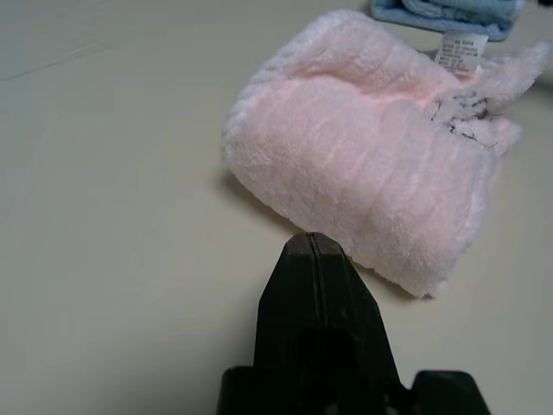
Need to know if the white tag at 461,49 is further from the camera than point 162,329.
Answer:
Yes
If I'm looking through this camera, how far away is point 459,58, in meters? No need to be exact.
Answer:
0.22 meters
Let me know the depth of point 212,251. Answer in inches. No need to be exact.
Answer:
7 inches
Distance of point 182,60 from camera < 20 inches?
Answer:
Yes
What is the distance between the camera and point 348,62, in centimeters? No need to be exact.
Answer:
18 centimeters
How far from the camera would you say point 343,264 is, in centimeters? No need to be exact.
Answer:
9 centimeters
